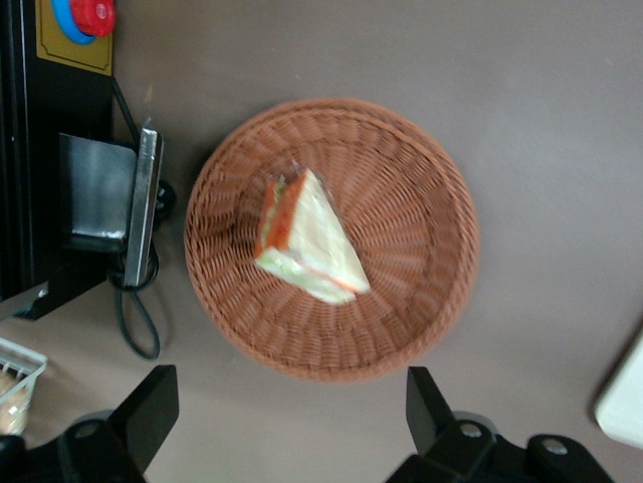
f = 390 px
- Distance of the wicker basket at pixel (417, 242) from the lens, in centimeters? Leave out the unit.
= 42
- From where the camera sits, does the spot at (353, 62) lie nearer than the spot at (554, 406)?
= Yes.
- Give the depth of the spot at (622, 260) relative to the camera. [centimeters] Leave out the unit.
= 42
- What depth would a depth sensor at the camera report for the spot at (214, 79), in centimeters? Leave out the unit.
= 40
